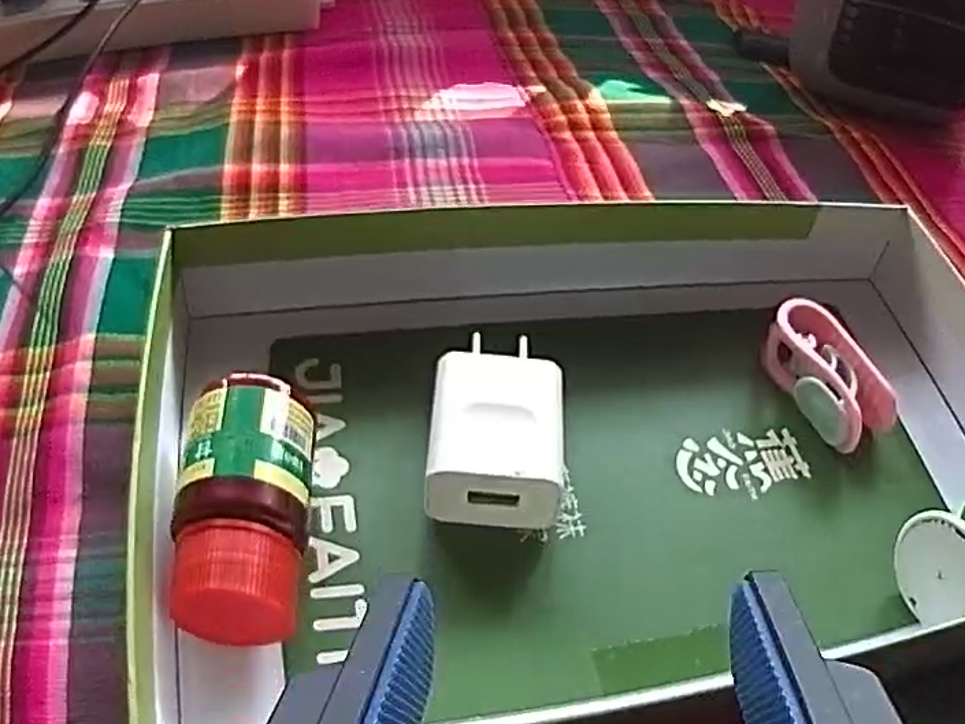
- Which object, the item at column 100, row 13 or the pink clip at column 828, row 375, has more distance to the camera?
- The item at column 100, row 13.
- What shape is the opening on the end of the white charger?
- It is a narrow rectangle.
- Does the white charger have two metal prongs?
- Yes, two prongs stick out of one end of it.
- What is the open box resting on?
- A colourful plaid cloth
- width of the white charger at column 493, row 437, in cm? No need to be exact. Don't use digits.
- Three centimetres.
